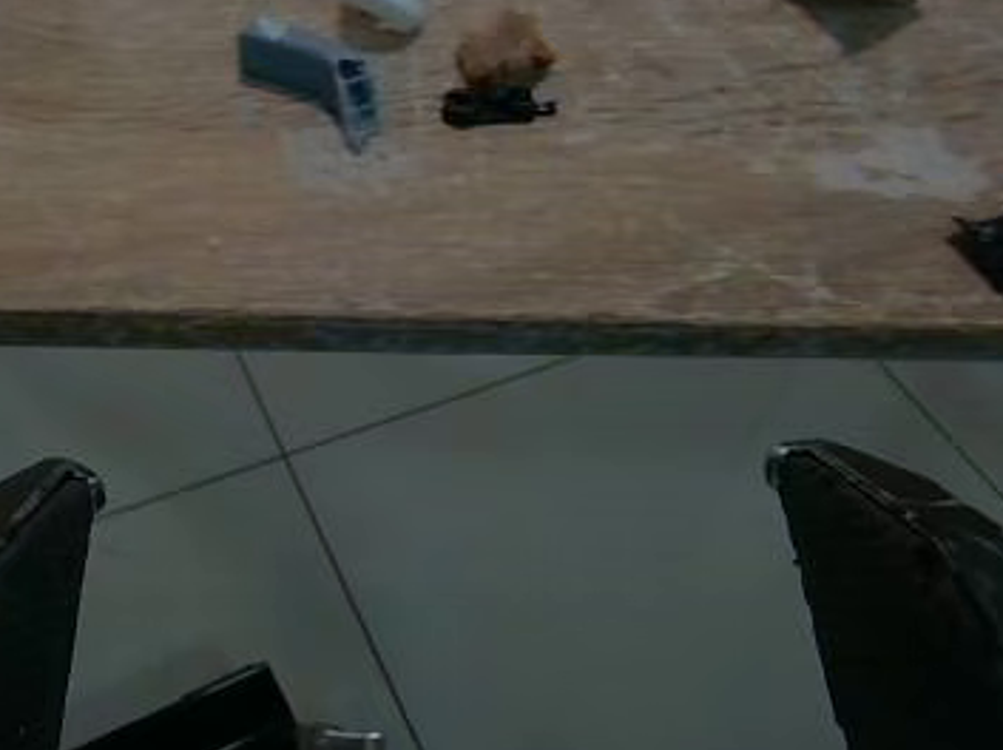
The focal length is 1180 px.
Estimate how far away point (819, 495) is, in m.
0.102
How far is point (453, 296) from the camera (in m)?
0.202
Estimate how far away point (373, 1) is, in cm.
24.7
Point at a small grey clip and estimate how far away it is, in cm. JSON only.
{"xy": [316, 78], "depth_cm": 23.4}
